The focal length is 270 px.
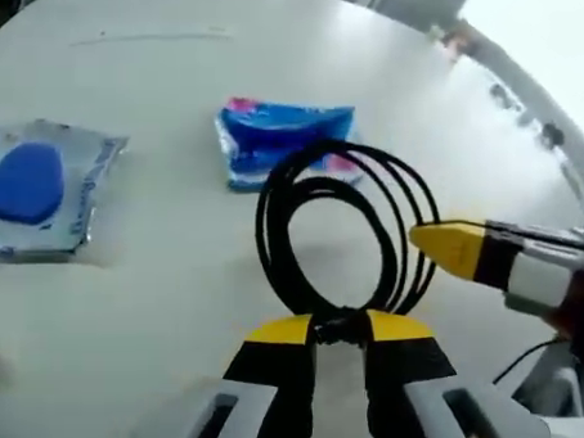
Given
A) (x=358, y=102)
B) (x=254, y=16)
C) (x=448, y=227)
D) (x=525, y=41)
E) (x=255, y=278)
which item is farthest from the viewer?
(x=525, y=41)

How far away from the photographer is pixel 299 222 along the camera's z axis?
0.713 ft

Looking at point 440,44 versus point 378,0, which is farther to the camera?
point 378,0

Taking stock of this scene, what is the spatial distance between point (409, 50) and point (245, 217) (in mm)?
732

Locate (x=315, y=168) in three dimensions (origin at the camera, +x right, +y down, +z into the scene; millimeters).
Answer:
(22, -46, 247)

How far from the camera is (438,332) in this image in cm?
19.3

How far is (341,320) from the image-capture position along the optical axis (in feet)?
0.382

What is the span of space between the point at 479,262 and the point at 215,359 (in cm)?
16.0

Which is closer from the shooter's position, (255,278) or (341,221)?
(255,278)

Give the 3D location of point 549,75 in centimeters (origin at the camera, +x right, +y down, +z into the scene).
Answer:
(179.5, -100.6, 106.2)

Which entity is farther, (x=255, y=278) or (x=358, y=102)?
(x=358, y=102)

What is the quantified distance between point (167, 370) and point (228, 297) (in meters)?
0.065

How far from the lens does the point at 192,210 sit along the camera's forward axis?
0.197 metres

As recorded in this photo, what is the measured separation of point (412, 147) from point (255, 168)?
220 millimetres

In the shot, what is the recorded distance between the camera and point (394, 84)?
1.404 ft

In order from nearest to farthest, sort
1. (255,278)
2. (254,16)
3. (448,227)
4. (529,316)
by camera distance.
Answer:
(448,227) → (255,278) → (529,316) → (254,16)

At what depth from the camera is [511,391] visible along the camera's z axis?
0.550ft

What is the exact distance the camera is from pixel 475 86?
2.263 feet

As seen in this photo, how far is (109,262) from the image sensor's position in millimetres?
157

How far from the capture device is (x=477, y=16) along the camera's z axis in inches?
56.66

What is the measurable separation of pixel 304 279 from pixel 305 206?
107 millimetres

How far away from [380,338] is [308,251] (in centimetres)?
12.4

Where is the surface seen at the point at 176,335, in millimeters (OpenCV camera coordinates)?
(-73, 73, 148)
